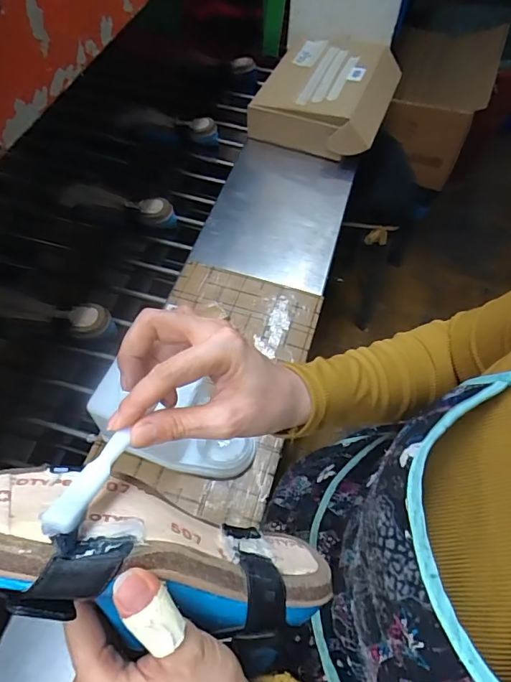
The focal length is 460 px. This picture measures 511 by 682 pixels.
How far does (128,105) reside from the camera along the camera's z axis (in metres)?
1.140

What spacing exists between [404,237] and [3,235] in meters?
1.496

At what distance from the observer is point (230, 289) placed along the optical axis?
746mm

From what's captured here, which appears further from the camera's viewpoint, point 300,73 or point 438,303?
point 438,303

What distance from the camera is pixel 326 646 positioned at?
346 mm

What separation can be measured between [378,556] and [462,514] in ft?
0.188

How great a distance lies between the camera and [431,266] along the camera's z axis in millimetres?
1971

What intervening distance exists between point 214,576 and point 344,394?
148 mm

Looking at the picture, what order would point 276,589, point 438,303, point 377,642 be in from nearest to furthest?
point 377,642 → point 276,589 → point 438,303

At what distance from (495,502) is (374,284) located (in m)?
1.628

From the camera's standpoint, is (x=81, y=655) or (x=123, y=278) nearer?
(x=81, y=655)

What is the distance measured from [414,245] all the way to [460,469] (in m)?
1.816

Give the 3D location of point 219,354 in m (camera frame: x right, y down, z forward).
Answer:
(-0.021, 0.008, 0.259)

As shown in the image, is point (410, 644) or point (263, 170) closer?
point (410, 644)

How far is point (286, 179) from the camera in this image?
0.937m

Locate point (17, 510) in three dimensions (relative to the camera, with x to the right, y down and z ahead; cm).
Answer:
(-11.6, 8.3, 22.4)

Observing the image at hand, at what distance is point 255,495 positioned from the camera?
57.5cm

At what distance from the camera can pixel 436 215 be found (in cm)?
198.1

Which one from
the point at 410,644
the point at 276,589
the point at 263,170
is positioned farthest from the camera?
the point at 263,170

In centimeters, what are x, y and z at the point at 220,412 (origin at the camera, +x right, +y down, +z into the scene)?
(-2.0, 4.1, 26.3)

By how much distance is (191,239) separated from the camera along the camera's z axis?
3.081 ft

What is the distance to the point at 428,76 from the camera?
4.394 ft

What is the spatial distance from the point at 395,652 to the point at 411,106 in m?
1.427
